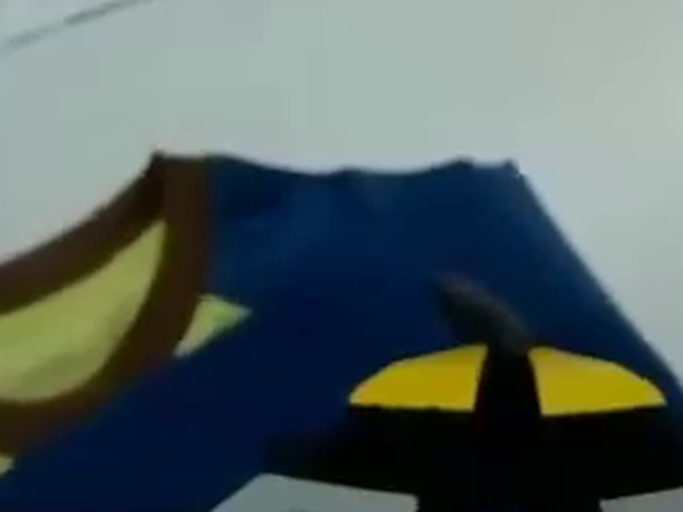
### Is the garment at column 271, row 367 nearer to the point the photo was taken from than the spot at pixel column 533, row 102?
yes

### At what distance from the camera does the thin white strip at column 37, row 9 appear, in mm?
about 237 millimeters

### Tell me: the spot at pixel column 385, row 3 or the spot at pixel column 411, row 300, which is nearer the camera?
the spot at pixel column 411, row 300

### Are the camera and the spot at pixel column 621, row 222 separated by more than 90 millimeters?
yes

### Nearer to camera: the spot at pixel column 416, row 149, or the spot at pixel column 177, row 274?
the spot at pixel column 177, row 274

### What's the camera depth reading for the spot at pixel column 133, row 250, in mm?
about 179 millimeters

